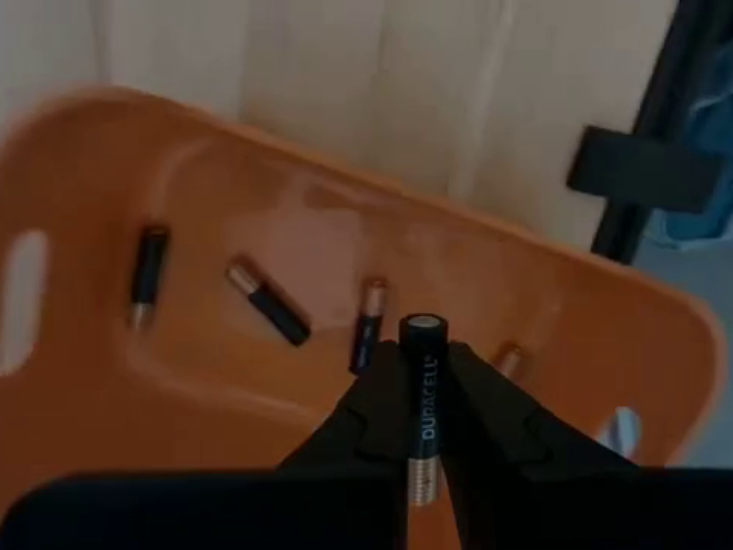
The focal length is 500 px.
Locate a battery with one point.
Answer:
[420, 381]

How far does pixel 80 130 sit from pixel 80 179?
0.086 feet

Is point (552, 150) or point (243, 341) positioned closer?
point (552, 150)

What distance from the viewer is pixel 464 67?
181 mm

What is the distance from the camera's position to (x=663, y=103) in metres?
0.190

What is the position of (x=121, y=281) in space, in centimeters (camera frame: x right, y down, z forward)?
(-9.8, 0.3, 19.9)

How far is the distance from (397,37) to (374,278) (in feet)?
0.304

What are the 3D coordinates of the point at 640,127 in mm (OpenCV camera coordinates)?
(108, -58, 192)

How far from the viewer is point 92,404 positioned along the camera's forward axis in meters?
0.191

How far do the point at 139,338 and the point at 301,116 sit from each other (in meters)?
0.115

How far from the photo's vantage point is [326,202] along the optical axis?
19.6cm

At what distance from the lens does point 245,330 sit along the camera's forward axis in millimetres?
214

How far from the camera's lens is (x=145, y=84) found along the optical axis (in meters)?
0.177

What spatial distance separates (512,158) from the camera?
0.639 feet

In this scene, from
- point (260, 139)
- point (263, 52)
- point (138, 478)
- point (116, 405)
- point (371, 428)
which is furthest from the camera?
point (116, 405)

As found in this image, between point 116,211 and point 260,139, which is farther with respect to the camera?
point 116,211

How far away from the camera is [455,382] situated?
0.084m

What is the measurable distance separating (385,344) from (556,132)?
0.133 m
